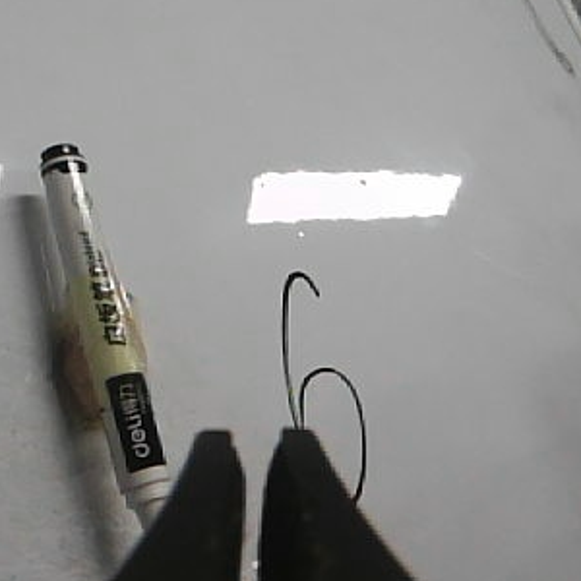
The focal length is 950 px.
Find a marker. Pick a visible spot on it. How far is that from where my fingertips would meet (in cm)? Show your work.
Where the fingertips would meet: at (255, 498), depth ~ 11.6 cm
Marker: at (95, 303), depth ~ 28.9 cm
Forward = object depth - fingertip depth = 28.9 - 11.6 = 17.3 cm
Right of the fingertips ~ -4.9 cm
Down from the fingertips ~ -1.0 cm
Straight-line distance = sqrt(forward**2 + right**2 + down**2) = sqrt(17.3**2 + (-4.9)**2 + (-1.0)**2) = 18.0 cm
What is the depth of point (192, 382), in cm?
32.8
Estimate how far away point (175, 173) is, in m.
0.368
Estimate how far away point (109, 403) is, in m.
0.278
